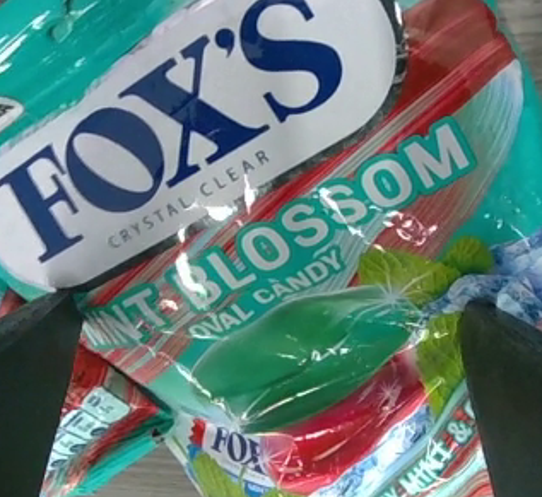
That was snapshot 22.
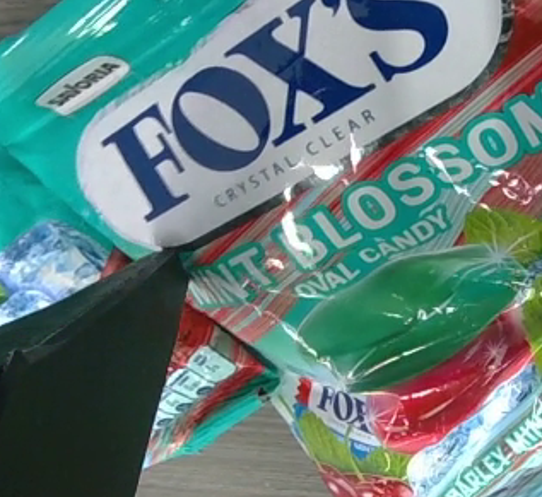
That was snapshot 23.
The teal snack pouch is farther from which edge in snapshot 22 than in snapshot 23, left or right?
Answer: right
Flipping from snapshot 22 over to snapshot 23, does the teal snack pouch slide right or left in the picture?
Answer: right
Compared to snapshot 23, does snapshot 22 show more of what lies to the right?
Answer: yes
